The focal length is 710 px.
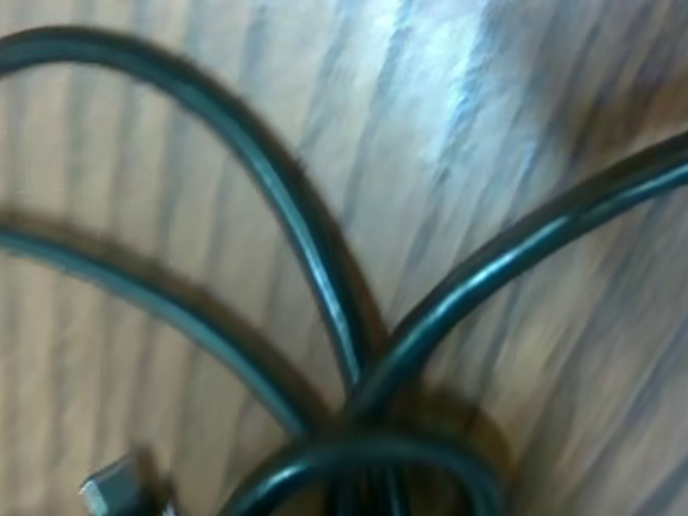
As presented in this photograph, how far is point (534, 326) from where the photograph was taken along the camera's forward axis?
9.1cm

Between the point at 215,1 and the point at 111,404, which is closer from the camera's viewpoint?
the point at 215,1

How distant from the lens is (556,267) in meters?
0.088

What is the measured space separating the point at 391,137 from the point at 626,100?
0.084 ft

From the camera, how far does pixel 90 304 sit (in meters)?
0.112

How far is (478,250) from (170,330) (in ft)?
0.160

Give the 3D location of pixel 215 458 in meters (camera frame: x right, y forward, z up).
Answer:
(-0.021, 0.111, -0.033)

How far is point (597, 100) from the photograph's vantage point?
3.26 inches

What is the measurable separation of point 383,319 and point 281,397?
0.019m

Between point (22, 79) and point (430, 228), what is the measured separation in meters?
0.067

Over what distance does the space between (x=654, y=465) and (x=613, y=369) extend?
0.013 meters

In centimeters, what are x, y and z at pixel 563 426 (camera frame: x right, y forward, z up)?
(2.7, 9.3, -2.1)

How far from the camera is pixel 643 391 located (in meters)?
0.089

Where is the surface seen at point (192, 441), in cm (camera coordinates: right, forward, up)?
(-2.5, 11.2, -3.0)

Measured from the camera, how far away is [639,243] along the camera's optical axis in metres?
0.085

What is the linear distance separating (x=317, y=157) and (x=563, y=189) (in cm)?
3.0

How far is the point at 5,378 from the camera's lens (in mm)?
123

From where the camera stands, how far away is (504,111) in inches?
3.37

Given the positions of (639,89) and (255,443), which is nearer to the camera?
(639,89)

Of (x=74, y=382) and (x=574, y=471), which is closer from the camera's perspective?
(x=574, y=471)

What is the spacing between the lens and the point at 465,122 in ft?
0.286
